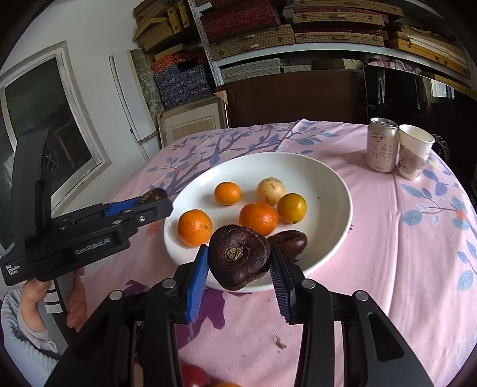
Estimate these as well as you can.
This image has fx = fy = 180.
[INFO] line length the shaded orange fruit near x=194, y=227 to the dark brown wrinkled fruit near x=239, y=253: 12 cm
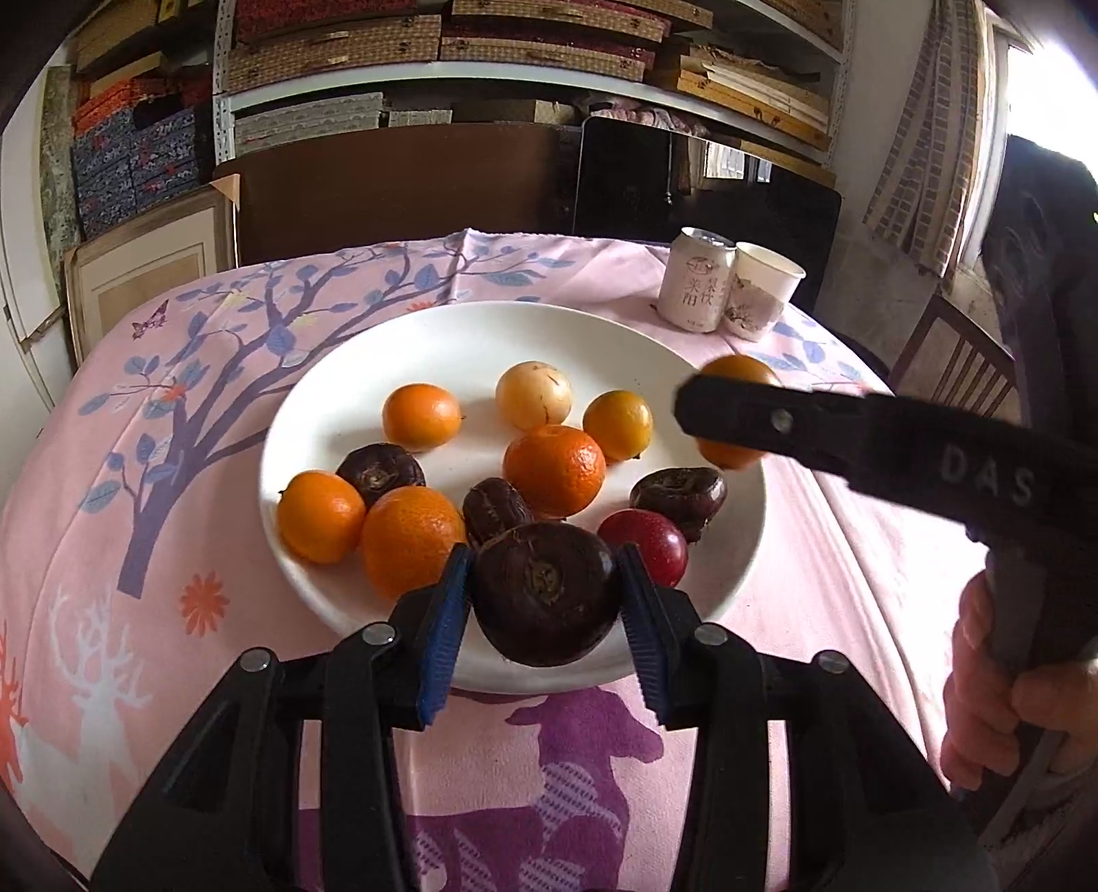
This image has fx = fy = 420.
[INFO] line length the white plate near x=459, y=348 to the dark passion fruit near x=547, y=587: 21 cm
